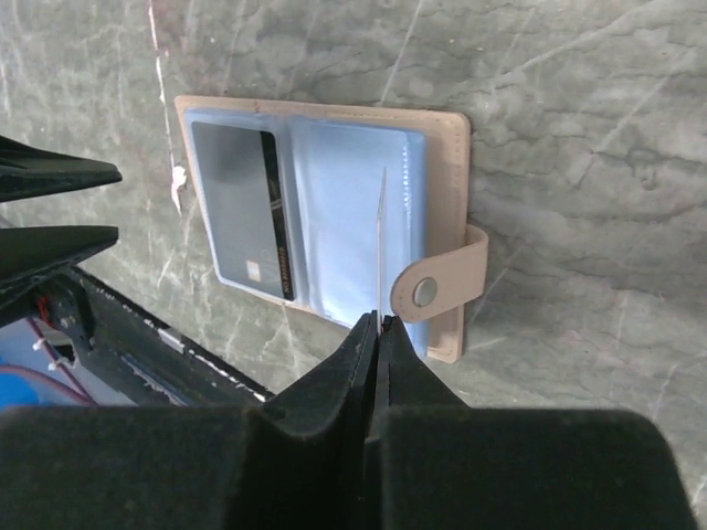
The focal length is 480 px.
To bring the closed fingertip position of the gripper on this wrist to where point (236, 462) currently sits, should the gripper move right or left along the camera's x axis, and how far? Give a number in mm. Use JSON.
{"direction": "left", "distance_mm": 16}

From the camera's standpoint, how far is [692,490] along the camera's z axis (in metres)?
0.164

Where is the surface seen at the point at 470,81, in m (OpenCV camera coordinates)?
(0.039, -0.061, 0.156)

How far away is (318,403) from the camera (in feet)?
0.263

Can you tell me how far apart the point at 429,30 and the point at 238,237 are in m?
0.143

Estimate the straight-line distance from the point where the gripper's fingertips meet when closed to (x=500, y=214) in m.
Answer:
0.060

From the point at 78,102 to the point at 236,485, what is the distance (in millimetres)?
348

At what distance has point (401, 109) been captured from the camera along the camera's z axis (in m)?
0.175

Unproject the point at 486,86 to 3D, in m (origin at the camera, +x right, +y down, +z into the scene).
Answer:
(0.044, -0.059, 0.153)

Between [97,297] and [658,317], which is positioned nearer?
[658,317]

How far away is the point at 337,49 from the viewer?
183mm

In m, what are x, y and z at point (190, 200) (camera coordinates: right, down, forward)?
(-0.093, -0.037, 0.285)

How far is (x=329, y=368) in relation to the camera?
98 mm

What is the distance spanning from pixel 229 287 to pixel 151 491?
274 millimetres

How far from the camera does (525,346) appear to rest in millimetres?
184

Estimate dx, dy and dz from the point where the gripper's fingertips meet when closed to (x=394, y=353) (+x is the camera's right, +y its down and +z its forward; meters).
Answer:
(0.000, 0.002, -0.043)

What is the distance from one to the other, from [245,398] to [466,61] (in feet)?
0.878

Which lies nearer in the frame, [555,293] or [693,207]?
[693,207]

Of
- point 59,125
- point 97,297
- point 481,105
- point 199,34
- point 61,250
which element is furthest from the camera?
point 97,297

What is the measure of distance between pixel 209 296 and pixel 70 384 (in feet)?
1.123

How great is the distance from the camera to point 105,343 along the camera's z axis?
0.453 meters

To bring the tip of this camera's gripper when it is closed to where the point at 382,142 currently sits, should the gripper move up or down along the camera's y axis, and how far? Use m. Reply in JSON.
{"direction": "up", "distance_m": 0.063}

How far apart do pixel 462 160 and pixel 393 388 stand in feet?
0.336

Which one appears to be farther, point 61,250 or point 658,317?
point 61,250

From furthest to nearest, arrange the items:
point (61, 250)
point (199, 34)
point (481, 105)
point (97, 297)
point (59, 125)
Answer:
point (97, 297) > point (59, 125) > point (199, 34) > point (61, 250) > point (481, 105)

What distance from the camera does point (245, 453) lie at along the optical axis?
0.034m

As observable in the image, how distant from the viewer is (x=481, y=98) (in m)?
0.156
